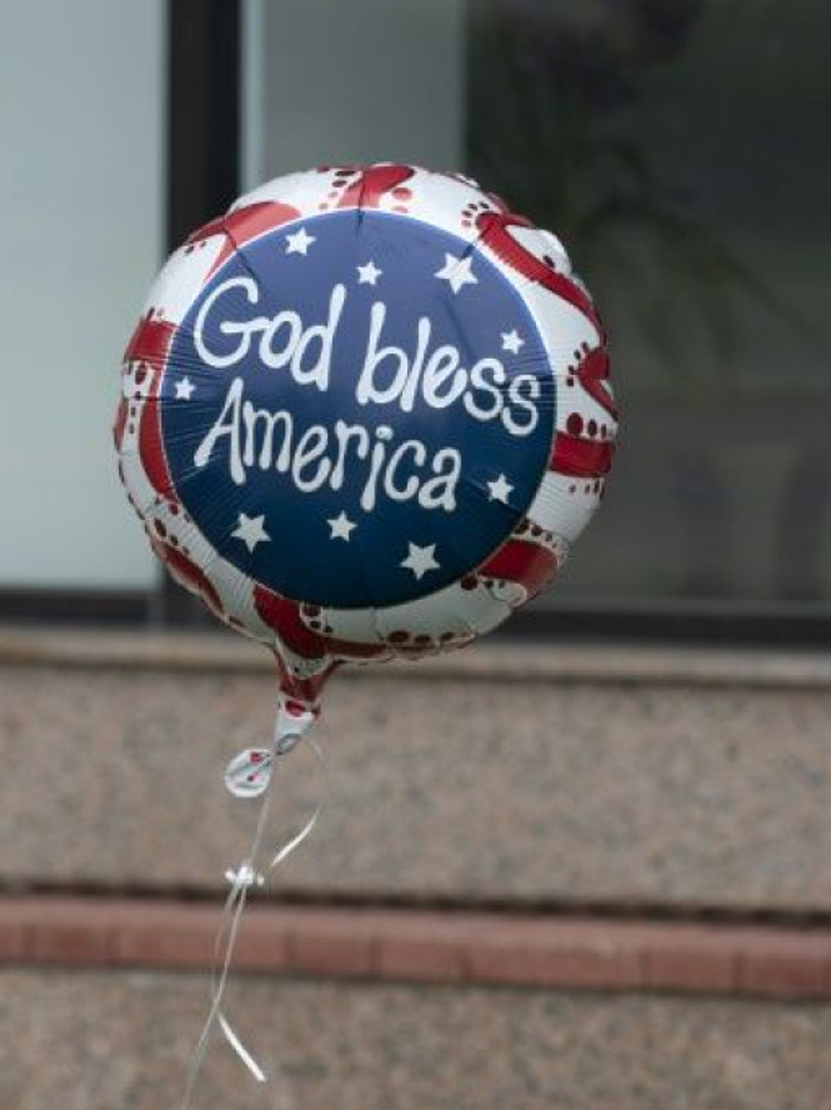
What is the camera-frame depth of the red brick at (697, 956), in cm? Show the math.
Edge pixels: (642, 959), (738, 959)
True size parallel to the image plane ≈ 19.2 cm
Size in the image = 738 - 642 = 96 px
Focal length ≈ 6320 px
Depth = focal length * true size / size in the image = 6320 * 19.2 / 96 = 1264.0 cm
